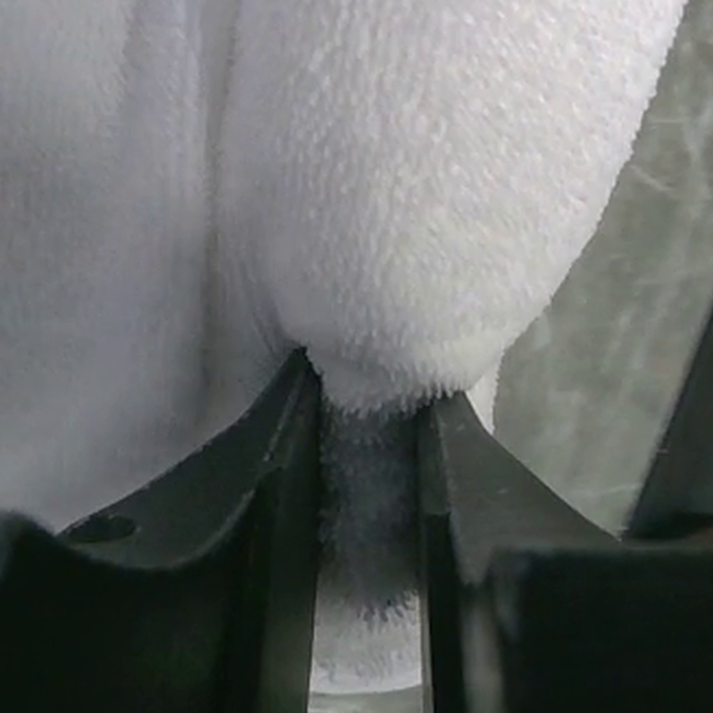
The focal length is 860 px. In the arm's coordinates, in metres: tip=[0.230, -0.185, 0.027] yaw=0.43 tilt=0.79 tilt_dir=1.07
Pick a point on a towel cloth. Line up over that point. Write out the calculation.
Towel cloth: pixel (147, 70)
Where the gripper would land: (310, 328)
Gap right in the picture ≈ -0.028 m
Gap up in the picture ≈ 0.054 m
Picture right, in the arm's axes = (cos(yaw), sin(yaw)) = (cos(0.43), sin(0.43)) = (0.909, 0.417)
Picture up, in the arm's axes = (-sin(yaw), cos(yaw)) = (-0.417, 0.909)
Move = gap right · picture right + gap up · picture up = -0.028 · (0.909, 0.417) + 0.054 · (-0.417, 0.909) = (-0.048, 0.037) m
Target = tip + move = (0.230, -0.185) + (-0.048, 0.037) = (0.182, -0.148) m
Distance to move = √((-0.048)² + 0.037²) = 0.061 m
Lined up already (within 0.02 m)? 0.061 ≥ 0.02, so no
